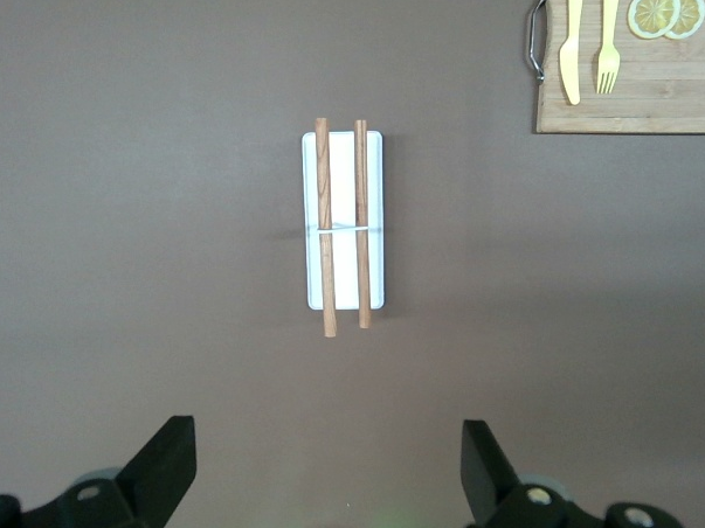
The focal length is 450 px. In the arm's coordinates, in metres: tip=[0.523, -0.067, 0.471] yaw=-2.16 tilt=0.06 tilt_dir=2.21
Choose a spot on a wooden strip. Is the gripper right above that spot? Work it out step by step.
Wooden strip: at (322, 123)
Spot straight below the gripper: (355, 282)
Offset right in the image ~ -0.030 m
Offset up in the image ~ 0.175 m
Image right, in the arm's axes = (cos(yaw), sin(yaw)) = (cos(-2.16), sin(-2.16)) = (-0.556, -0.831)
Image up, in the arm's axes = (-sin(yaw), cos(yaw)) = (0.831, -0.556)
Move = offset right * image right + offset up * image up = -0.030 * (-0.556, -0.831) + 0.175 * (0.831, -0.556) = (0.162, -0.072) m
New position = tip + move = (0.523, -0.067) + (0.162, -0.072) = (0.685, -0.139) m
Length of the move = sqrt(0.162**2 + (-0.072)**2) = 0.177 m
Lined up (within 0.02 m)? 0.177 >= 0.02, so no
